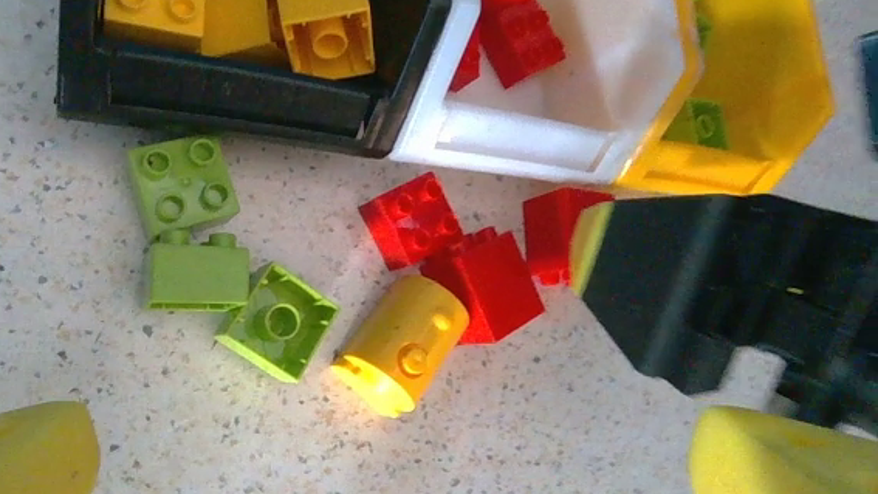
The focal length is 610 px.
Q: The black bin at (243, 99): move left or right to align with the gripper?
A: right
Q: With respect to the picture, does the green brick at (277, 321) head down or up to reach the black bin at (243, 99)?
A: up
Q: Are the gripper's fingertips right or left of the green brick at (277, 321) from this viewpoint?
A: right
